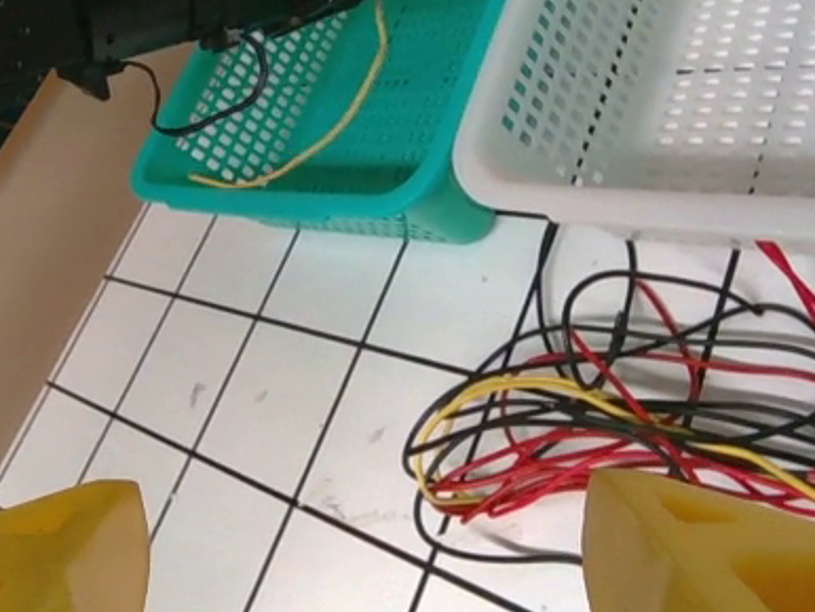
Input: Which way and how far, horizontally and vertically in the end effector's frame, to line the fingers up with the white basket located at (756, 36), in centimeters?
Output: It's 22.3cm to the right and 4.3cm down.
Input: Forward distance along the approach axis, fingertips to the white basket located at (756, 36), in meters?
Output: About 0.380m.
